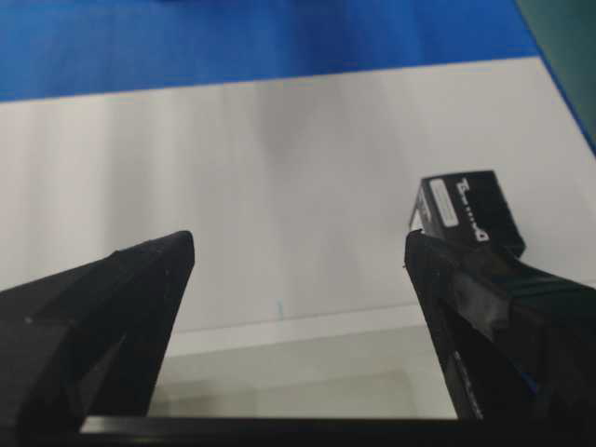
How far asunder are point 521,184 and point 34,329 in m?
0.414

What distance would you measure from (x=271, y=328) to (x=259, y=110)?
0.190 metres

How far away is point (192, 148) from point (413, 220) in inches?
6.90

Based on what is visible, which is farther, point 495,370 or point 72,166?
point 72,166

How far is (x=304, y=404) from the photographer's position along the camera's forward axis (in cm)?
42.7

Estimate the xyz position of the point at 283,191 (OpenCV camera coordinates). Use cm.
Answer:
(-0.8, -2.9, 43.6)

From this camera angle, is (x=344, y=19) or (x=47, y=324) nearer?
(x=47, y=324)

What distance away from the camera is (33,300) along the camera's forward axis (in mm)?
97

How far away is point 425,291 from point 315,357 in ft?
0.883

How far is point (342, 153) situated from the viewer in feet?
1.501

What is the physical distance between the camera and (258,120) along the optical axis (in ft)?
1.561

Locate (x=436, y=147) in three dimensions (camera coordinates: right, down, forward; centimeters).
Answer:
(10.8, -6.5, 46.2)

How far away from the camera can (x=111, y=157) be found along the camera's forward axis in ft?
1.488

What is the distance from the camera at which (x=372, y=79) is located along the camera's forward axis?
50.4 centimetres

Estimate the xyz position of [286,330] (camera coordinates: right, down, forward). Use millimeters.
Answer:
(-5, 61, 374)

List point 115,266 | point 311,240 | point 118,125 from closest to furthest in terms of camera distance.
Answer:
1. point 115,266
2. point 311,240
3. point 118,125

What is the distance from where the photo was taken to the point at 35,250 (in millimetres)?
410

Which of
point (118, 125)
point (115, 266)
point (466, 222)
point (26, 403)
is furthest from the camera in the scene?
point (118, 125)

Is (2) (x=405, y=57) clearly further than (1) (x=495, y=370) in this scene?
Yes

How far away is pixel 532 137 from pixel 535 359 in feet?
1.380

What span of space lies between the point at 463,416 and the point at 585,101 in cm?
57.5

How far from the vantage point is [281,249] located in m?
0.409

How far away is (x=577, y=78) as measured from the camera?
2.049ft
